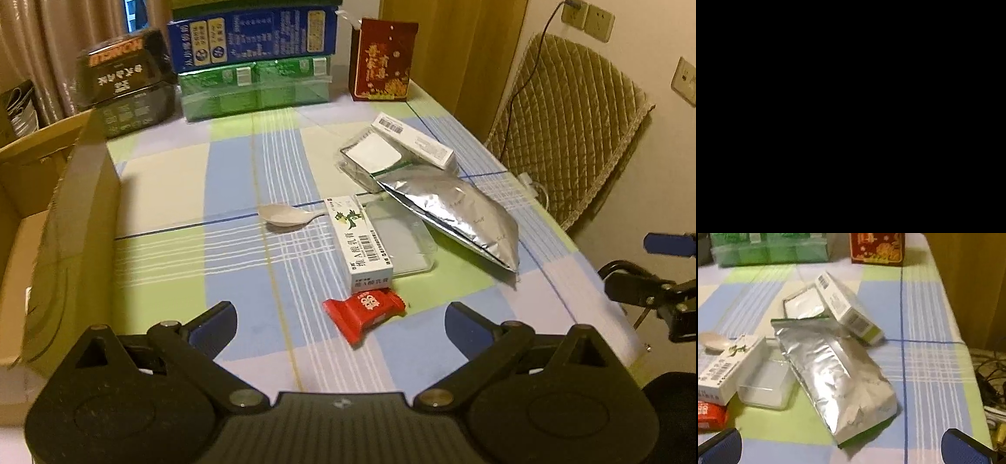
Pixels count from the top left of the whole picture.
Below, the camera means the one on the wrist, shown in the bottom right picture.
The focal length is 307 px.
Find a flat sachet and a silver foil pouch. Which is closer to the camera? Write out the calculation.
Flat sachet: pixel (801, 304), depth: about 44.5 cm
Silver foil pouch: pixel (838, 377), depth: about 30.7 cm
Comparison: 30.7 < 44.5
Closer: silver foil pouch
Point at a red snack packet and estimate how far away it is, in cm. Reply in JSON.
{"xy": [702, 414], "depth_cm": 31.1}
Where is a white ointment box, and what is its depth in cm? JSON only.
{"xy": [730, 369], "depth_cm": 34.0}
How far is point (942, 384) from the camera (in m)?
0.357
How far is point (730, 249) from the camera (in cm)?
61.8
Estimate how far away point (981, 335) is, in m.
0.958
